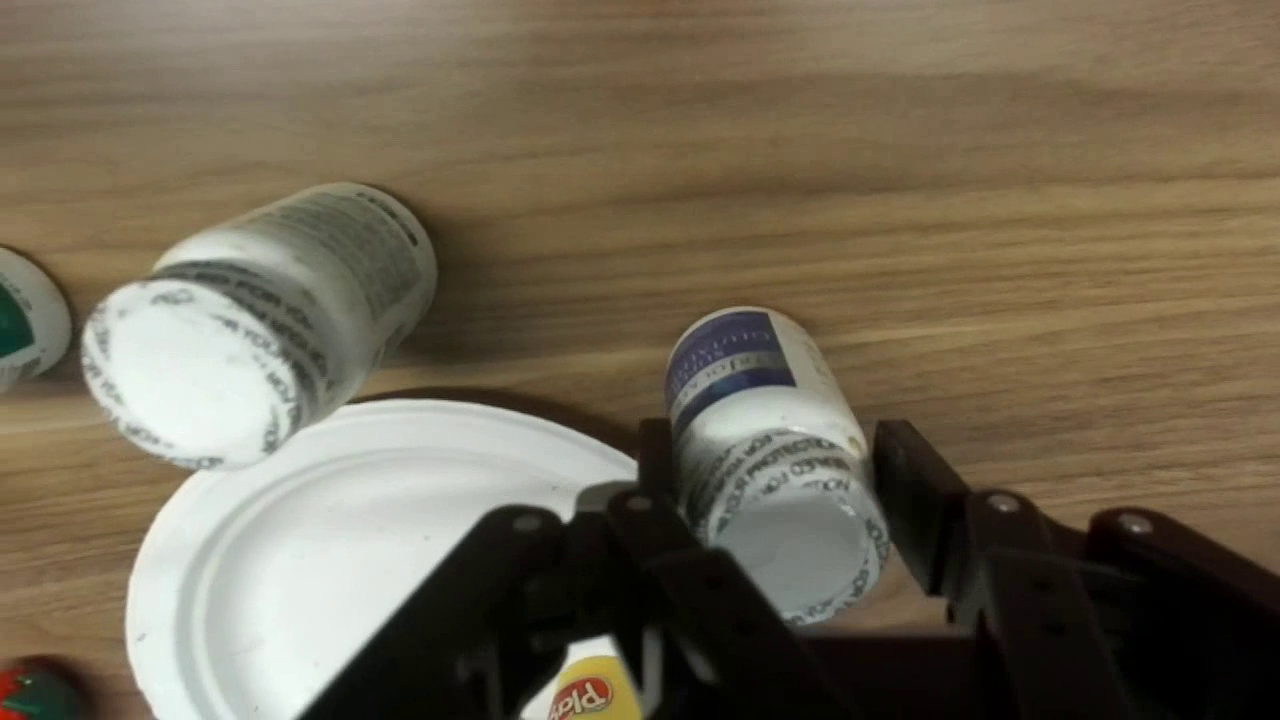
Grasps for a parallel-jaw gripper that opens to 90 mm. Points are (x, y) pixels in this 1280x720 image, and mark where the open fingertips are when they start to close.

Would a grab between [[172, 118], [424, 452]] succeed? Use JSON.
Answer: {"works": true}

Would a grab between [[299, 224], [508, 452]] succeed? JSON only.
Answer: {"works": false, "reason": "finger_hits_object"}

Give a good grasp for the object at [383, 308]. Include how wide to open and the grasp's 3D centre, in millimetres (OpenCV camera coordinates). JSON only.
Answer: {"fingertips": [[164, 190], [377, 433]], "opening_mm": 67, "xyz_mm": [-80, -10, 162]}

